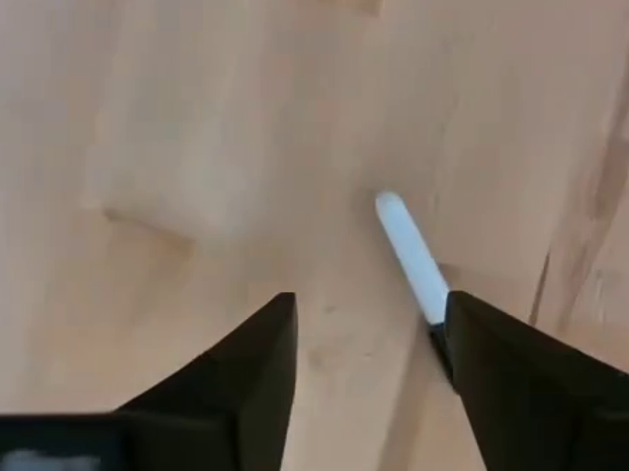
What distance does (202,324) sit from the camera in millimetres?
169

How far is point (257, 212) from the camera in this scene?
0.168 m

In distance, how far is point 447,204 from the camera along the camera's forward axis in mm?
172

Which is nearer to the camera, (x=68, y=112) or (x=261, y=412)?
(x=261, y=412)

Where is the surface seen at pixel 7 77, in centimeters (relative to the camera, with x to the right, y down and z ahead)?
(-10.3, -5.3, 15.9)

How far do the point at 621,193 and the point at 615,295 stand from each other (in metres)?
0.041

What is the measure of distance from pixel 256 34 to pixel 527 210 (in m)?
0.120

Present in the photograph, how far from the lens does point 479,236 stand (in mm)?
173

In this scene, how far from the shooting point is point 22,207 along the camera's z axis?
16.2 cm

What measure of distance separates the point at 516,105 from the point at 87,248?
16.5cm

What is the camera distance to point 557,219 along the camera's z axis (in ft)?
0.573

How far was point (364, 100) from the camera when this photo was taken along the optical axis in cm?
16.7

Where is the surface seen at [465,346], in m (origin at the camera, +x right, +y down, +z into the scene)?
(0.031, 0.023, 0.093)

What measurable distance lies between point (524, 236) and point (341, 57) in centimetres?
9.7

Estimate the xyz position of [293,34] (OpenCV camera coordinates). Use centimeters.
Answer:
(-0.7, -7.1, 16.4)

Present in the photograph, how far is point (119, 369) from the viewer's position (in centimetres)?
16.8

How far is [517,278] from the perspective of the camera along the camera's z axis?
0.175 meters

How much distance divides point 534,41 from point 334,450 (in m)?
0.173

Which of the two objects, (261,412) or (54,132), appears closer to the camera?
(261,412)

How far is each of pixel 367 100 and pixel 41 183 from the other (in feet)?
0.384
